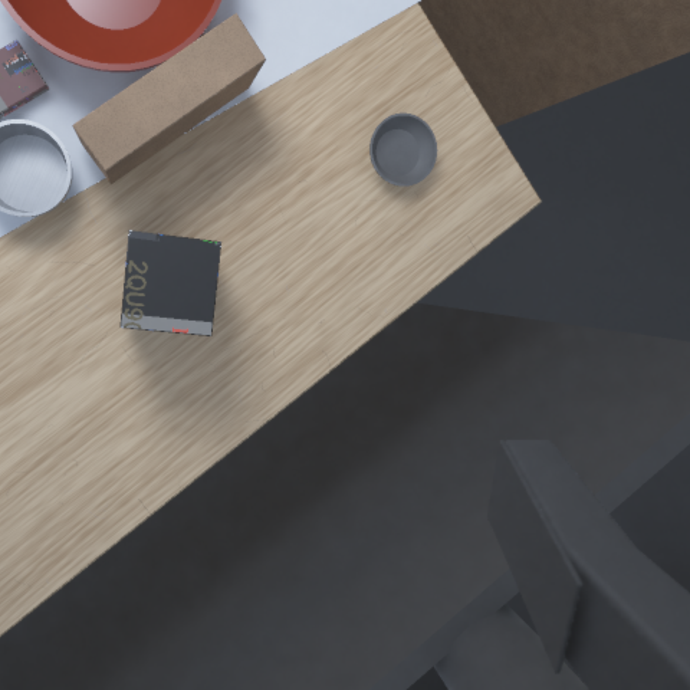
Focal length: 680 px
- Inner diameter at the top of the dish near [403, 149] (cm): 5
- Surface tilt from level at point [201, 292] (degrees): 0
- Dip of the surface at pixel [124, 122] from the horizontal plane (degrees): 0
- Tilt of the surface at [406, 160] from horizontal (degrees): 0
